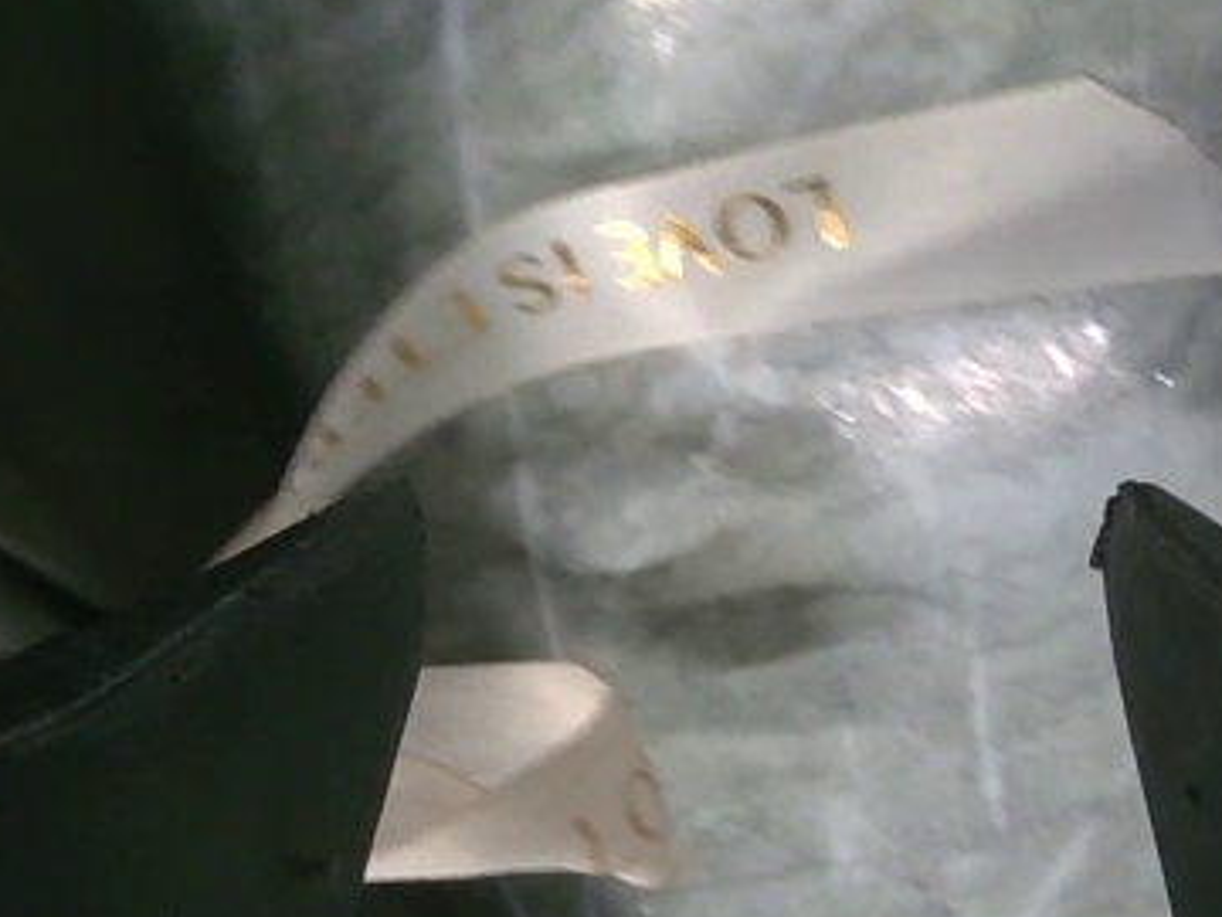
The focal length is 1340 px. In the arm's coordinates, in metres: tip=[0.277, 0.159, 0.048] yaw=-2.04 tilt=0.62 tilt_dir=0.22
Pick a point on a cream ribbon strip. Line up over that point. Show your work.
Cream ribbon strip: pixel (1030, 191)
Where the gripper would land: (893, 384)
Gap right in the picture ≈ 0.018 m
Gap up in the picture ≈ 0.029 m
Picture right, in the arm's axes = (cos(yaw), sin(yaw)) = (cos(-2.04), sin(-2.04)) = (-0.452, -0.892)
Picture up, in the arm's axes = (-sin(yaw), cos(yaw)) = (0.892, -0.452)
Move = gap right × picture right + gap up × picture up = 0.018 × (-0.452, -0.892) + 0.029 × (0.892, -0.452) = (0.018, -0.029) m
Target = tip + move = (0.277, 0.159) + (0.018, -0.029) = (0.295, 0.130) m
Length of the move = √(0.018² + (-0.029)²) = 0.034 m
Lined up already (within 0.02 m)? 0.034 ≥ 0.02, so no
